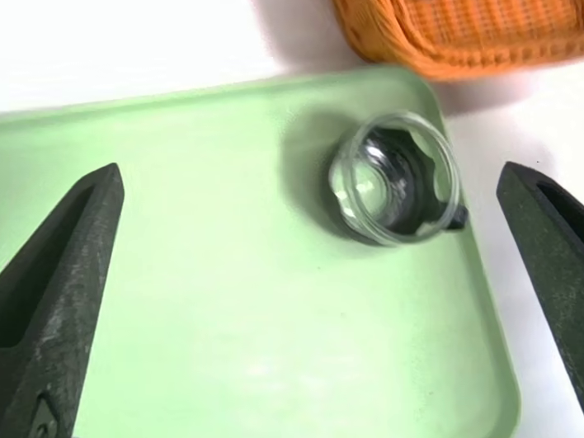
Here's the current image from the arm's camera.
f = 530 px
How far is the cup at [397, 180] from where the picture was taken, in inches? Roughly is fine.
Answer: It's 13 in away.
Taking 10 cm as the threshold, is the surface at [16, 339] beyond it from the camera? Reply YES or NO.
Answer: NO
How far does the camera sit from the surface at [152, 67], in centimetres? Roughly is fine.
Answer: Close to 30 cm.
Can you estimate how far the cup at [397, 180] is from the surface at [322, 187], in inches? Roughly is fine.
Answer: Close to 2 in.
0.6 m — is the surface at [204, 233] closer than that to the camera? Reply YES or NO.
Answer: YES
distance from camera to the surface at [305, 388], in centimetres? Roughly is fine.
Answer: Around 31 cm.
